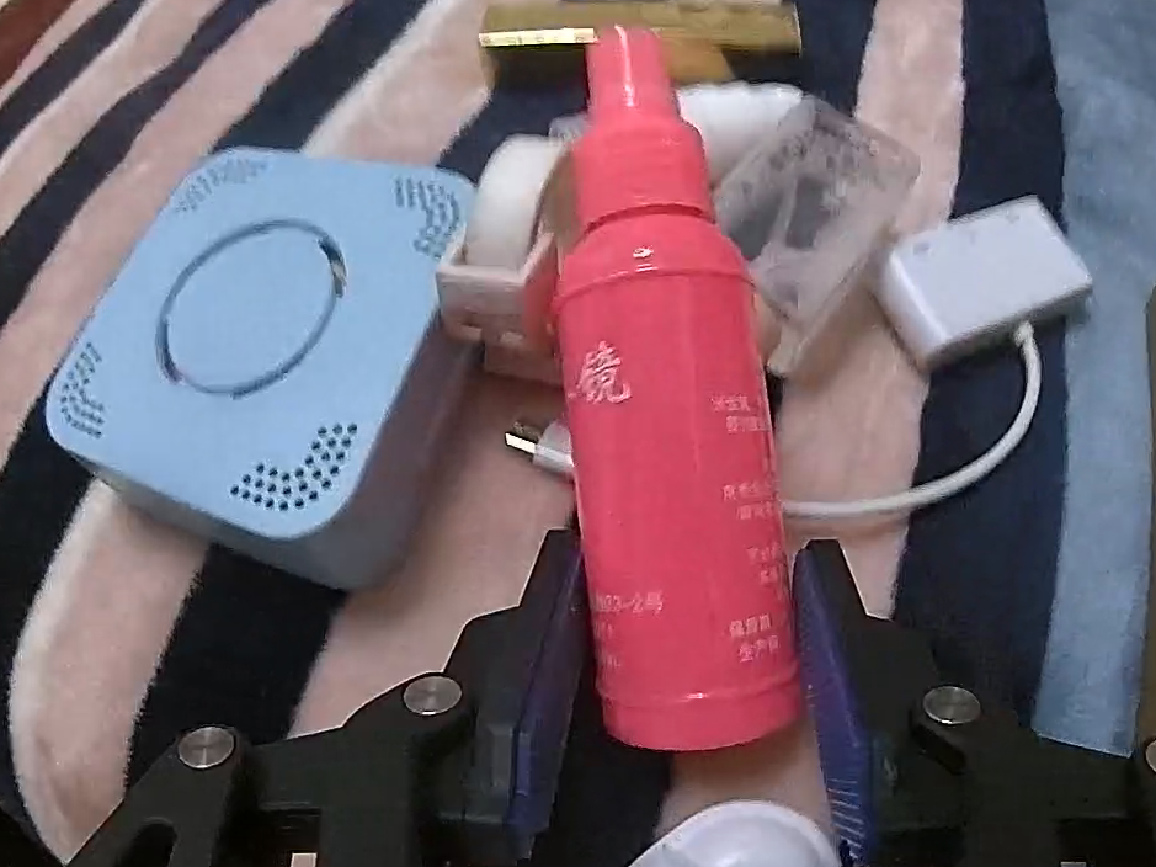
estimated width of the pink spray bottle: 3.0 cm.
